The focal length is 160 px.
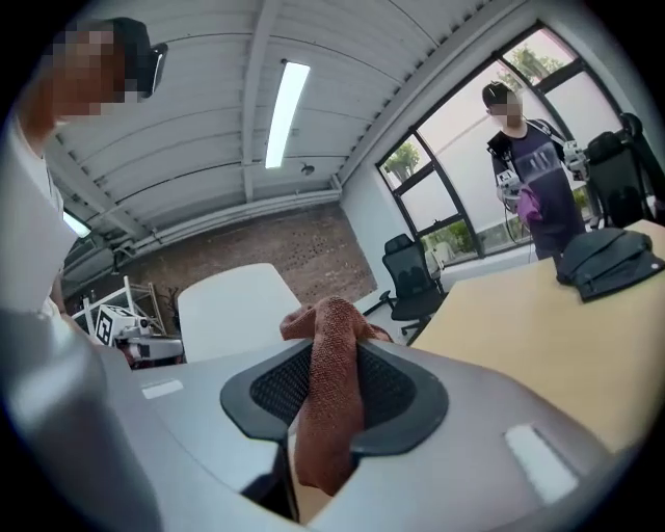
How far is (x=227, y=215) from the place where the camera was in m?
2.093

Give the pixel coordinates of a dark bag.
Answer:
[608, 260]

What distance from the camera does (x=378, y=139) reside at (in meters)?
2.107

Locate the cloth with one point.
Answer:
[326, 417]

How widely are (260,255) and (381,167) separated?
2.684 metres

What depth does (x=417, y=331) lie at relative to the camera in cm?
148.1

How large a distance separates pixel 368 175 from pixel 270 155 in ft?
5.879

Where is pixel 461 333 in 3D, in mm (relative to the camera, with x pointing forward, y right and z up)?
(370, 376, -209)

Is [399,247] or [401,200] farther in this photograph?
[401,200]

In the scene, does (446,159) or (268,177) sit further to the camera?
(268,177)

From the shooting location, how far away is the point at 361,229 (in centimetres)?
325.8

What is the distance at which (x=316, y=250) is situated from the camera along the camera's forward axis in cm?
295.1

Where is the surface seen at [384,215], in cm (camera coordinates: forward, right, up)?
(265.6, 87.5, 84.4)

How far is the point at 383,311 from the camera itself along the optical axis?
9.421 ft

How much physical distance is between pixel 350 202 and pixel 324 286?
1.846 metres

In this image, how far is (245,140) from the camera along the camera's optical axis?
1273 mm

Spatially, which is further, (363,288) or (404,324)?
(363,288)

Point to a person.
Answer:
(531, 156)

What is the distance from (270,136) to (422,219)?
2422mm

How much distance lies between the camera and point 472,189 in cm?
155.7
